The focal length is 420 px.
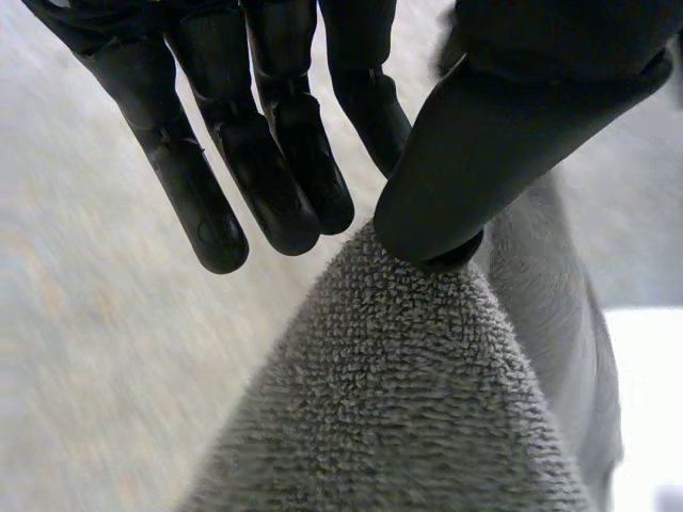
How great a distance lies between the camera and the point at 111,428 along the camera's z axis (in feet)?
1.927

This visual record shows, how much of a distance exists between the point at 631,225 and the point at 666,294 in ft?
0.530

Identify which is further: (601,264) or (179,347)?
(601,264)

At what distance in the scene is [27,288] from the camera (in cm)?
56.8

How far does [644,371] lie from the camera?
673 mm

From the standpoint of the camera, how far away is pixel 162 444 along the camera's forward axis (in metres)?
0.609

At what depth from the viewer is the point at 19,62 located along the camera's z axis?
597 mm

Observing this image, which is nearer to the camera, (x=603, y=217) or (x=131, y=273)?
(x=131, y=273)

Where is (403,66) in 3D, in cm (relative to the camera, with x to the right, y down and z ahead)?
(12.3, -38.5, 83.2)

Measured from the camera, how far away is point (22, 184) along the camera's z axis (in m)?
0.581

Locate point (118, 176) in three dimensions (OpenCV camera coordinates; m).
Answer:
(-0.335, -0.125, 0.625)

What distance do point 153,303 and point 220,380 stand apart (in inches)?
6.12

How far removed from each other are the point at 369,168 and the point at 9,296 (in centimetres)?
59.2

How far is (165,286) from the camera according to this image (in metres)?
0.633

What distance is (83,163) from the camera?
610 mm

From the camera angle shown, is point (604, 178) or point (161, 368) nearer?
point (161, 368)

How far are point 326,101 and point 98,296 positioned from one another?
0.498m

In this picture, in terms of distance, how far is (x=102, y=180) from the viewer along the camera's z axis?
616 mm

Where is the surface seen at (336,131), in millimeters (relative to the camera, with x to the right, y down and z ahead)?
(-11, -235, 769)

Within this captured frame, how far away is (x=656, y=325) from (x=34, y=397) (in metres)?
1.011

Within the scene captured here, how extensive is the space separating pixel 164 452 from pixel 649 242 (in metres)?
1.018
